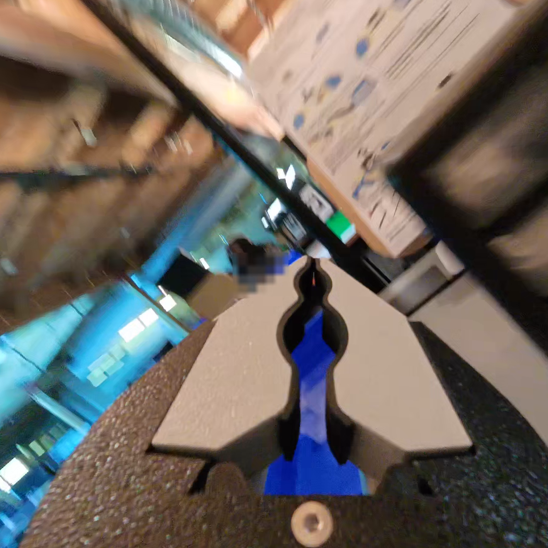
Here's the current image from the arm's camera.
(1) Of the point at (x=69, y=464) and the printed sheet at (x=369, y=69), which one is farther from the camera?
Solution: It's the printed sheet at (x=369, y=69).
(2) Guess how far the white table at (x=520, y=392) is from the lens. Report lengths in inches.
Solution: About 9.5 inches.
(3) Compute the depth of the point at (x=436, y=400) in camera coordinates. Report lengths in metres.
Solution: Somewhere near 0.068 metres.
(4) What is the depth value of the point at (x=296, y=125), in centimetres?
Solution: Depth: 54.1 centimetres.
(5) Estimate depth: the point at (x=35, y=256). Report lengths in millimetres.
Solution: Approximately 5395 millimetres.
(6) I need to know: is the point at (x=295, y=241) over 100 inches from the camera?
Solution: no
